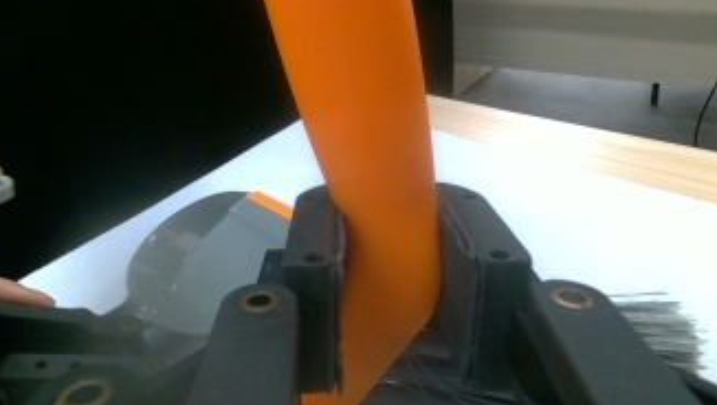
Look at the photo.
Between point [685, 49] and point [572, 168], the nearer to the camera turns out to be point [572, 168].
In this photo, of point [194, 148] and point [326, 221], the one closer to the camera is point [326, 221].
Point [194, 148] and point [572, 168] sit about 61 cm from each other.
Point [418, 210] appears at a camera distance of 9 cm.
